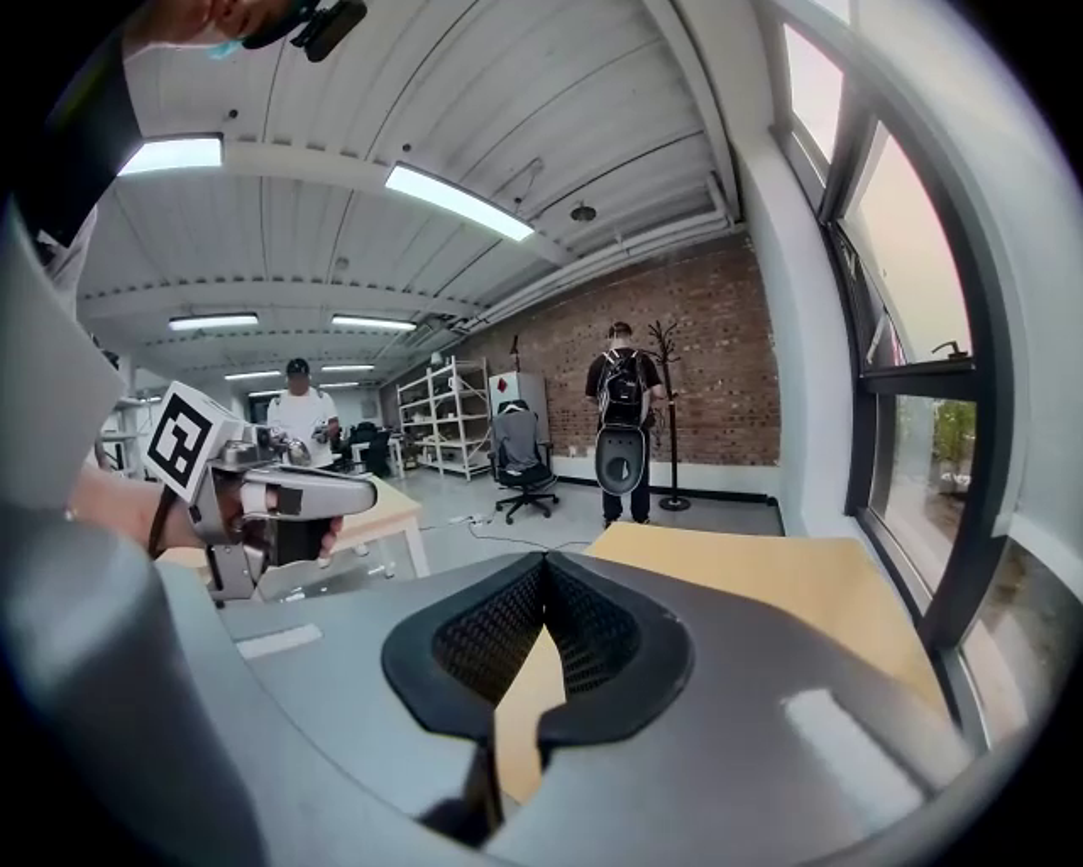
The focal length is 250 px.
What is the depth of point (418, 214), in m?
1.769
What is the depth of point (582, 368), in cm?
311.7
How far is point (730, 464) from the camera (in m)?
2.137
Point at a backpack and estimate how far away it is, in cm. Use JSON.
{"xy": [621, 405], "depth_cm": 169.9}
